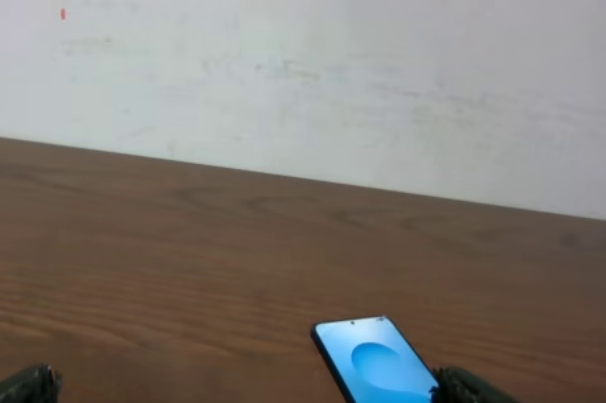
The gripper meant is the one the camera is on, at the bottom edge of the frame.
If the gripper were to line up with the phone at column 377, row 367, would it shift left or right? right
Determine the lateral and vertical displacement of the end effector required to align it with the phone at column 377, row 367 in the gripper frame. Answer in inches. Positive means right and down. [3.9, 6.1]
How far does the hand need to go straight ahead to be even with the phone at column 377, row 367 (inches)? 6.9
